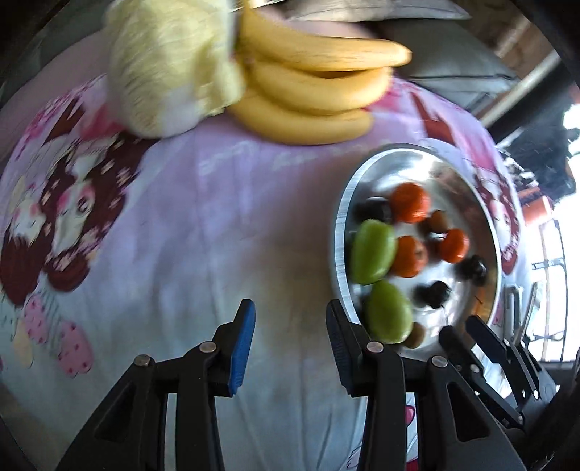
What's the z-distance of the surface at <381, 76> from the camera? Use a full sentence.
The z-distance from the camera to the surface at <381, 76> is 0.167 m.
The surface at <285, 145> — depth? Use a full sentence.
From the look of it, the surface at <285, 145> is 0.199 m from the camera.
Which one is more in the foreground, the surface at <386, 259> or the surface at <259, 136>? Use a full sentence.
Between the surface at <386, 259> and the surface at <259, 136>, the one that comes first in depth is the surface at <386, 259>.
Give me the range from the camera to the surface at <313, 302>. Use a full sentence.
Relative to the camera, the surface at <313, 302> sits at a depth of 0.171 m.
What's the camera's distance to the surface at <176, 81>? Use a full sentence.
In camera coordinates, the surface at <176, 81> has a depth of 0.104 m.
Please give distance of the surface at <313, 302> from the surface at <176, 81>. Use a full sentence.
As the crow flies, the surface at <313, 302> to the surface at <176, 81> is 0.195 m.
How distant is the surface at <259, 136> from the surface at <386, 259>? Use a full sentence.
A straight line from the surface at <386, 259> to the surface at <259, 136> would be 0.159 m long.
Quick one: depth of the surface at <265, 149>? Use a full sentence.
In camera coordinates, the surface at <265, 149> has a depth of 0.193 m.
